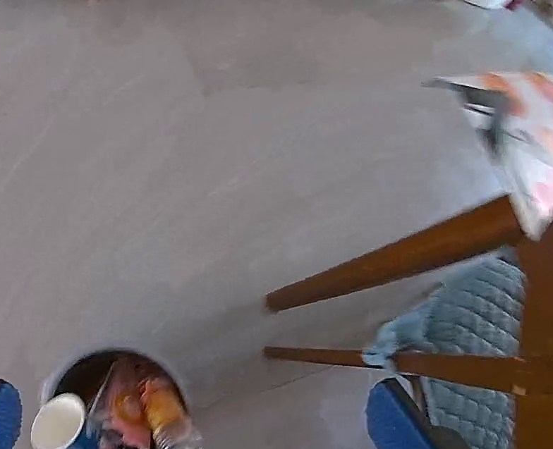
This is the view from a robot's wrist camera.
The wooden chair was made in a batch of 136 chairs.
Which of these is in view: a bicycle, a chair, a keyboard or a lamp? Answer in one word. Chair
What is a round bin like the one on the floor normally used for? It is used for holding rubbish until it is thrown out.
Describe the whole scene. The photo looks down at a grey floor. A round bin holding a white cup and some colourful packaging is at the lower left, and wooden furniture with a blue-grey quilted cushion is on the right. A patterned cloth hangs at the upper right.
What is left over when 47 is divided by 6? Five is left over.
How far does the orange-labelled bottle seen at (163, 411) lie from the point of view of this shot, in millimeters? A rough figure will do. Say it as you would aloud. five hundred seventy-eight millimetres
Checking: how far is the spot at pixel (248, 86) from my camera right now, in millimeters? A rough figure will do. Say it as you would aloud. one thousand one hundred eighty-three millimetres
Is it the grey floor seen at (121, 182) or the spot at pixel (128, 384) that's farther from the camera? the grey floor seen at (121, 182)
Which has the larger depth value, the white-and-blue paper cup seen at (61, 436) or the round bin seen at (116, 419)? the round bin
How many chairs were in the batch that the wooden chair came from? The batch had 136 chairs.
